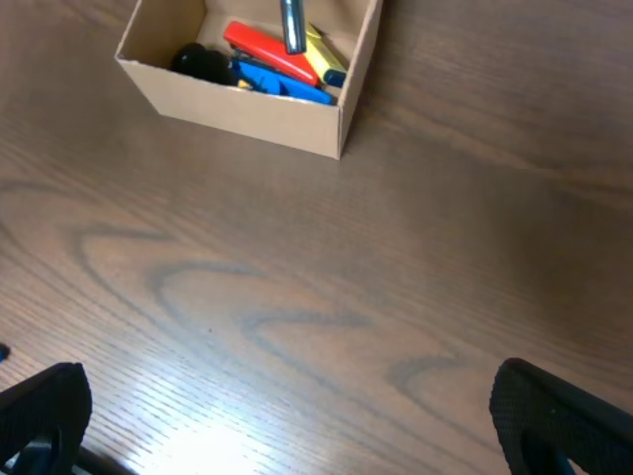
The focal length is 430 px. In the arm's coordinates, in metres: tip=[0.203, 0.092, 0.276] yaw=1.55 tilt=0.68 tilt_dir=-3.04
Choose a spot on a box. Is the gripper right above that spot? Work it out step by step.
Box: pixel (294, 123)
Where the gripper would land: (319, 358)
Gap right in the picture ≈ -0.017 m
Gap up in the picture ≈ 0.191 m
Picture right, in the arm's axes = (cos(yaw), sin(yaw)) = (cos(1.55), sin(1.55)) = (0.021, 1.000)
Picture up, in the arm's axes = (-sin(yaw), cos(yaw)) = (-1.000, 0.021)
Move = gap right * picture right + gap up * picture up = -0.017 * (0.021, 1.000) + 0.191 * (-1.000, 0.021) = (-0.191, -0.013) m
New position = tip + move = (0.203, 0.092) + (-0.191, -0.013) = (0.012, 0.079) m
Distance to move = sqrt((-0.191)^2 + (-0.013)^2) = 0.191 m
Lined up (within 0.02 m)? 0.191 >= 0.02, so no
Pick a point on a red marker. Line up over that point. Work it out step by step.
Red marker: pixel (241, 34)
Where the gripper would land: (319, 358)
Gap right in the picture ≈ -0.069 m
Gap up in the picture ≈ 0.294 m
Picture right, in the arm's axes = (cos(yaw), sin(yaw)) = (cos(1.55), sin(1.55)) = (0.021, 1.000)
Picture up, in the arm's axes = (-sin(yaw), cos(yaw)) = (-1.000, 0.021)
Move = gap right * picture right + gap up * picture up = -0.069 * (0.021, 1.000) + 0.294 * (-1.000, 0.021) = (-0.295, -0.063) m
New position = tip + move = (0.203, 0.092) + (-0.295, -0.063) = (-0.092, 0.029) m
Distance to move = sqrt((-0.295)^2 + (-0.063)^2) = 0.302 m
Lined up before the move (within 0.02 m)? 0.302 >= 0.02, so no
